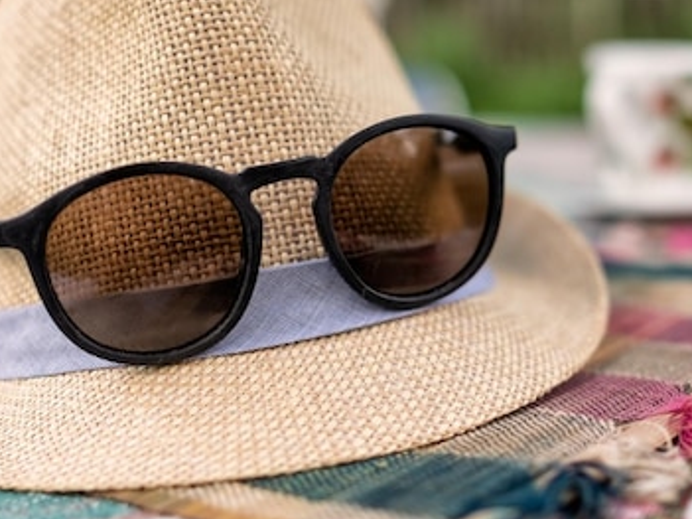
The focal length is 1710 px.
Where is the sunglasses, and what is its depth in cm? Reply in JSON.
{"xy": [209, 233], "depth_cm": 47.5}
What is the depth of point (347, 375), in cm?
46.3
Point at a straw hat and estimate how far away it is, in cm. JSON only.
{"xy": [221, 109], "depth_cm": 48.6}
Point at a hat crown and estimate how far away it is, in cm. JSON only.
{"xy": [168, 81], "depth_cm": 48.6}
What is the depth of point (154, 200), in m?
0.474
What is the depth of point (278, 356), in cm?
47.1
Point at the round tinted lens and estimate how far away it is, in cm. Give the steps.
Position in the image: (146, 261)
Edge pixels: (50, 277), (241, 247)
Apparent size = sqrt((241 - 50)^2 + (277 - 247)^2) = 193 px
True size: about 5.4 cm
Distance from the camera = focal length * true size / apparent size = 1710 * 5.4 / 193 = 47.8 cm
